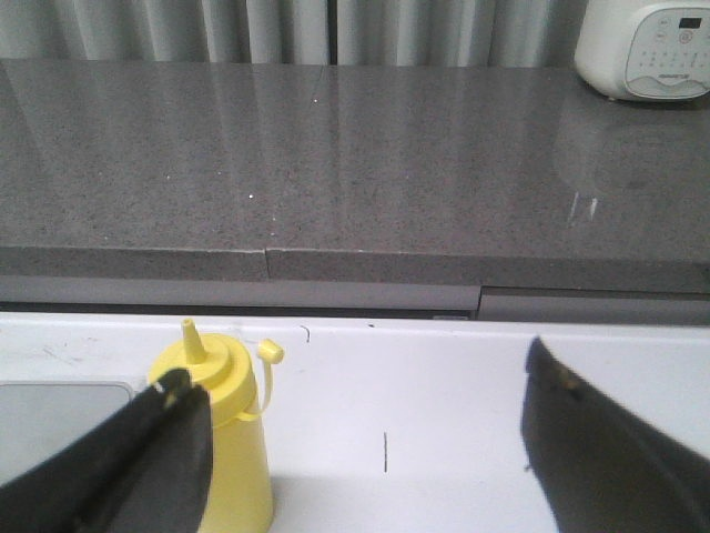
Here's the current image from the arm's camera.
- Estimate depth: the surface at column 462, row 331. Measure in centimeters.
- The surface at column 462, row 331 is at a depth of 58.4 centimeters.
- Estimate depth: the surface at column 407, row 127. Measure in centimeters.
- The surface at column 407, row 127 is at a depth of 80.8 centimeters.
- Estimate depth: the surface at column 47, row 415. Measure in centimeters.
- The surface at column 47, row 415 is at a depth of 45.5 centimeters.
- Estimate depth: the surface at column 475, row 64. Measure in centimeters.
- The surface at column 475, row 64 is at a depth of 108.6 centimeters.
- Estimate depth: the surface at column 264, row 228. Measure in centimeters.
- The surface at column 264, row 228 is at a depth of 58.3 centimeters.
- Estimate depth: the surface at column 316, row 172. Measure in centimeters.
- The surface at column 316, row 172 is at a depth of 68.7 centimeters.
